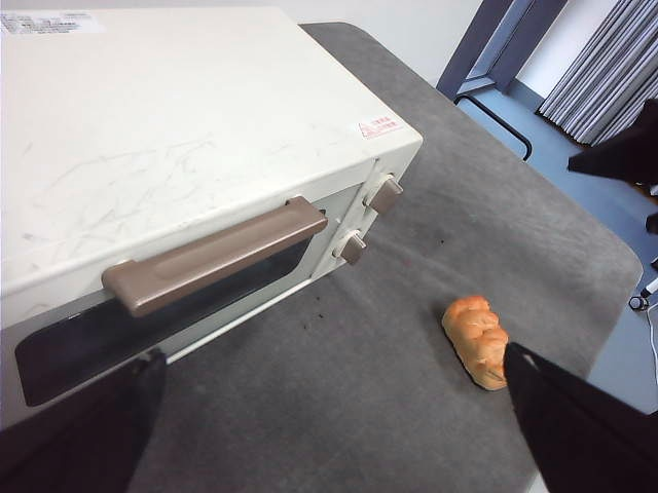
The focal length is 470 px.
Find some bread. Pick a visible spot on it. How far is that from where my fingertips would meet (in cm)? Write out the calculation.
Where the fingertips would meet: pixel (340, 359), depth ≈ 12.3 cm
Bread: pixel (476, 334), depth ≈ 50.8 cm
Ahead = object depth - fingertip depth = 50.8 - 12.3 = 38.5 cm
Right of the fingertips ≈ 15.1 cm
Down from the fingertips ≈ 6.5 cm
Total distance = sqrt(ahead^2 + right^2 + down^2) = sqrt(38.5^2 + 15.1^2 + 6.5^2) = 41.9 cm
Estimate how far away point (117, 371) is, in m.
0.105
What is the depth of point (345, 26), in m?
1.054
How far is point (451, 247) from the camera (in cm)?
66.5
